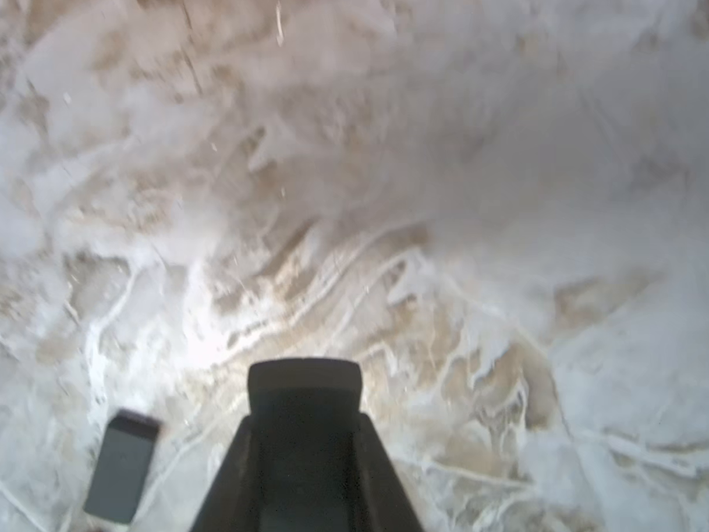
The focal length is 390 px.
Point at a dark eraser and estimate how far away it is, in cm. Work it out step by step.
Pixel: (134, 431)
Endpoints: (97, 460), (146, 473)
Size in pixels = √((146 − 97)² + (473 − 460)²) = 51 px
True size ≈ 2.5 cm
Distance from the camera = focal length × true size ÷ size in pixels = 390 × 2.5 ÷ 51 = 19.1 cm
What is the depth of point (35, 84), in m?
0.193
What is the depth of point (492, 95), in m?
0.192
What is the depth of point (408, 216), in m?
0.195
